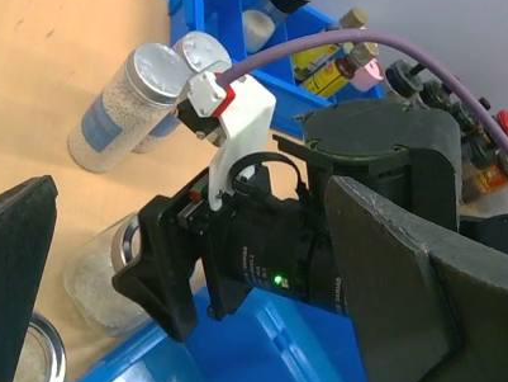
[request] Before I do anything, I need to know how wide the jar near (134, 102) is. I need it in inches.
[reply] Approximately 2.2 in.
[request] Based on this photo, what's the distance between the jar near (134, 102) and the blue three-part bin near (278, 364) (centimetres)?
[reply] 24.2 cm
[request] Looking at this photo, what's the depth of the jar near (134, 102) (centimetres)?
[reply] 42.1 cm or so.
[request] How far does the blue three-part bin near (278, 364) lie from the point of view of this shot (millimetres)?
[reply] Maybe 390 mm.
